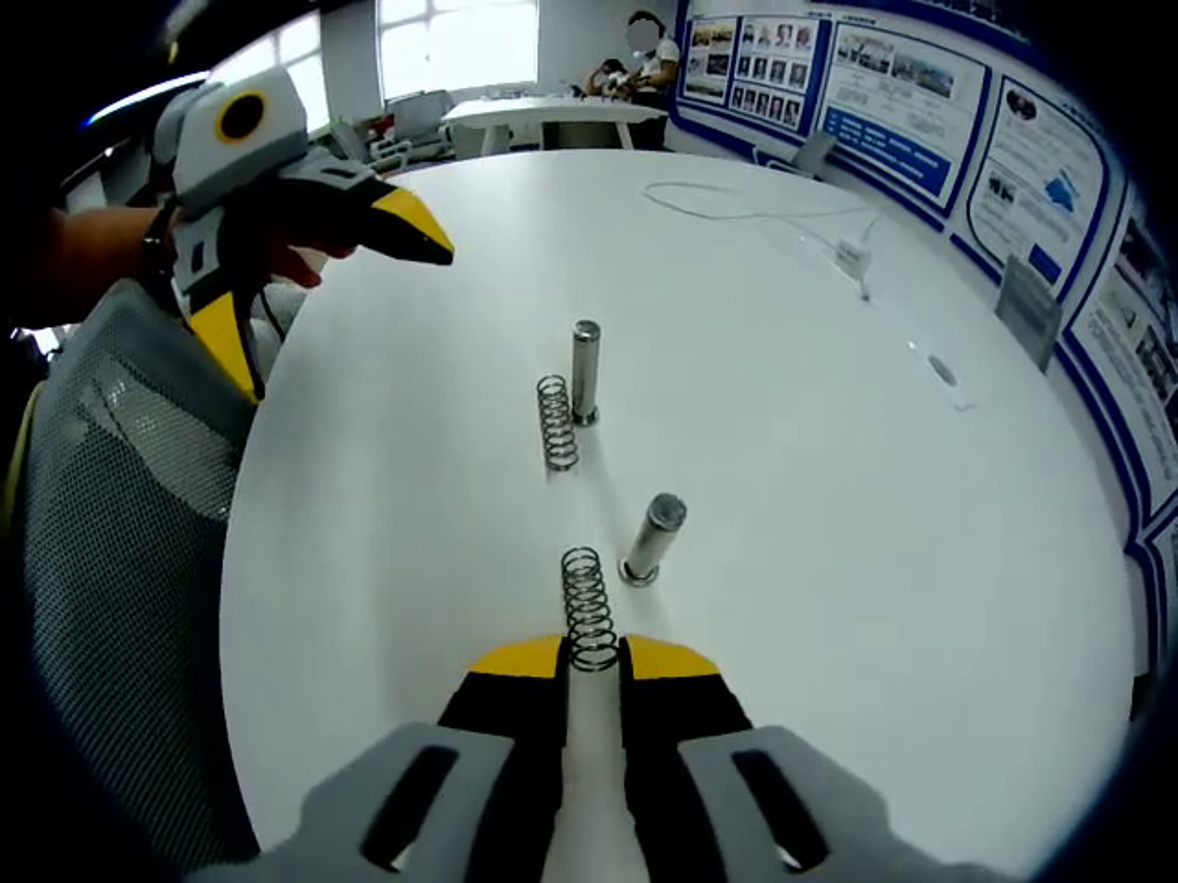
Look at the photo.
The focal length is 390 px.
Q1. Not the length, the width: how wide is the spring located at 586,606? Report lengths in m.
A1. Maybe 0.018 m.

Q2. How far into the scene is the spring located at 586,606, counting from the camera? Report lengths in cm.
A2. Its depth is about 14.9 cm.

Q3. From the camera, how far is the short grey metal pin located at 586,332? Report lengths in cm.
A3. It's roughly 15.4 cm from the lens.

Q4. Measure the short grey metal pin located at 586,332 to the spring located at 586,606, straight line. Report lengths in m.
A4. Roughly 0.111 m in a straight line.

